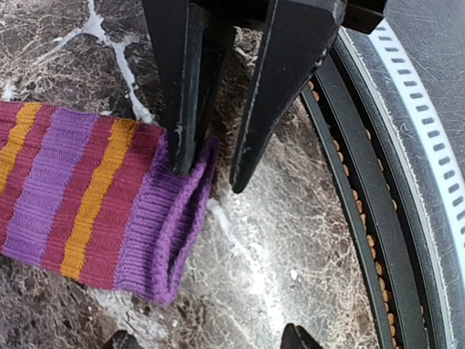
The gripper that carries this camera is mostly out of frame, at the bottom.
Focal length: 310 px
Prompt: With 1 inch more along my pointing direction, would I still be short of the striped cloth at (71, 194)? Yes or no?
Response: yes

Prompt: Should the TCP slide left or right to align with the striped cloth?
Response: Looks like left.

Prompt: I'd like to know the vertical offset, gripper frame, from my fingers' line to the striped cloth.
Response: Move 1.0 inches up.

